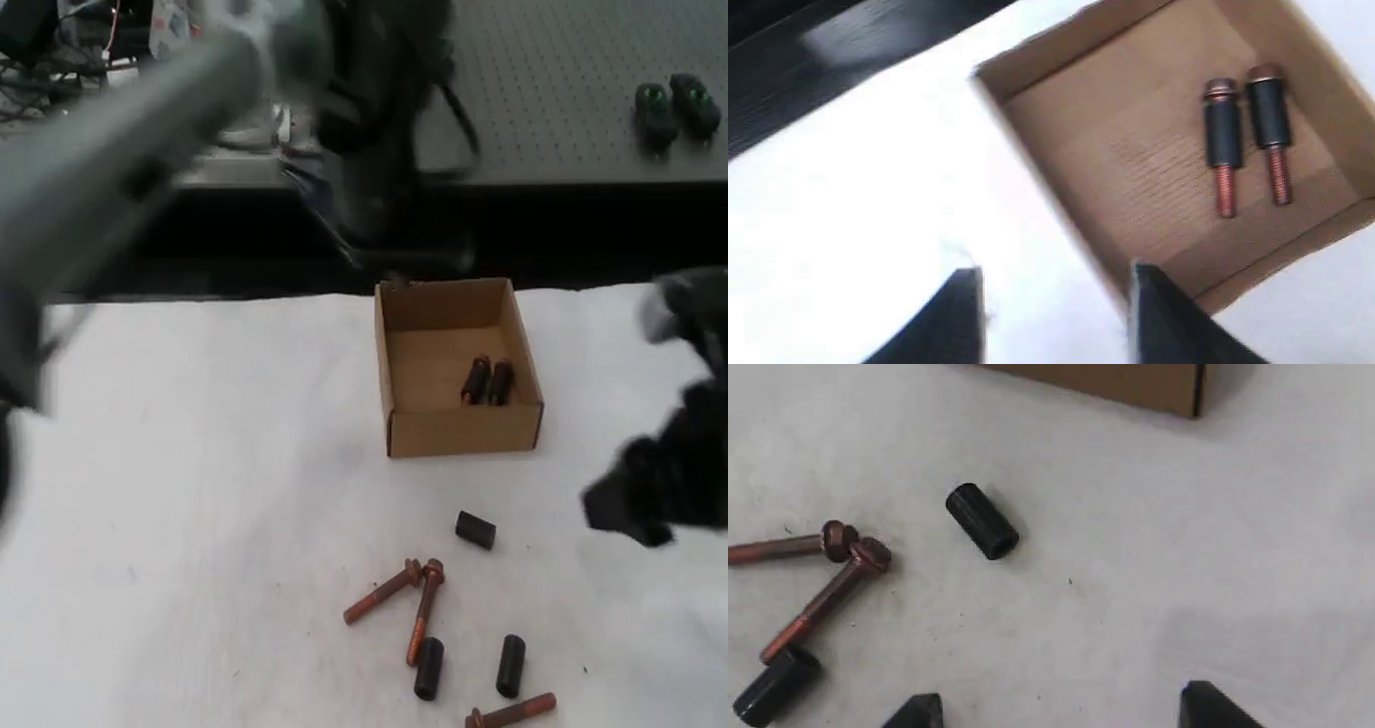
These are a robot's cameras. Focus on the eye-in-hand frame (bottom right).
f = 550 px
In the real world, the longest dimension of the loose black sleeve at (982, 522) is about 3.8 cm.
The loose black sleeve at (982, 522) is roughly 1.8 cm across.
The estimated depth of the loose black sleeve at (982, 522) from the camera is 24.4 cm.
